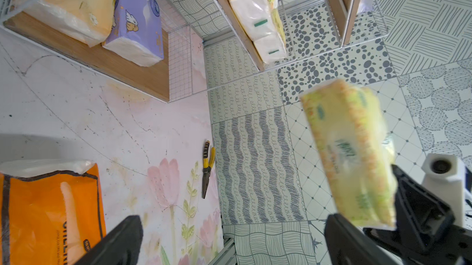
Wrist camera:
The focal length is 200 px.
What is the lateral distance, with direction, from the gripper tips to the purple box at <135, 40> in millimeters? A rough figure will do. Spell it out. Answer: left one hundred sixty-nine millimetres
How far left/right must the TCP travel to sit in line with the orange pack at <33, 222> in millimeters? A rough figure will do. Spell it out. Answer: left one hundred seventy-three millimetres
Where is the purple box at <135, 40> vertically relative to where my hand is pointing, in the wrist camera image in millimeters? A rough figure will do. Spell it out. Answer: up forty-one millimetres
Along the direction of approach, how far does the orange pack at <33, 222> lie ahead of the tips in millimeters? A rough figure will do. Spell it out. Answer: fifty millimetres
